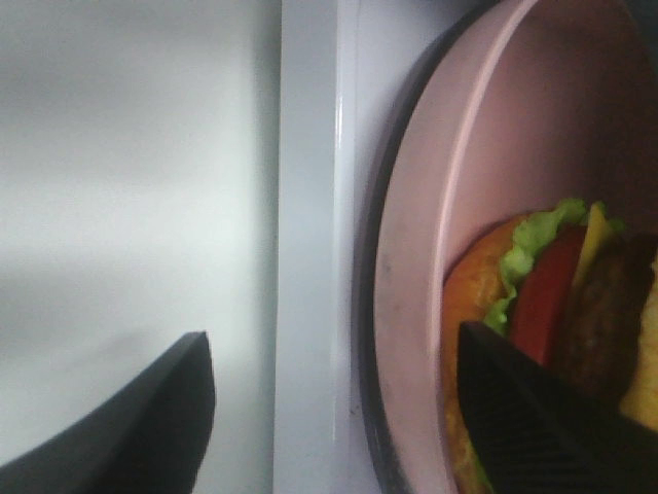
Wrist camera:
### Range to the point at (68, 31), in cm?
Around 13.9 cm.

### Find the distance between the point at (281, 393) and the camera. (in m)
Somewhere near 0.155 m.

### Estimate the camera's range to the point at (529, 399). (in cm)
It's roughly 8.6 cm from the lens.

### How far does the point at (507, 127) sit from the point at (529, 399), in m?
That's roughly 0.134 m.

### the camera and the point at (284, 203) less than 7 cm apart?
No.

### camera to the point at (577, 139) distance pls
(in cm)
Estimated at 22.5 cm.

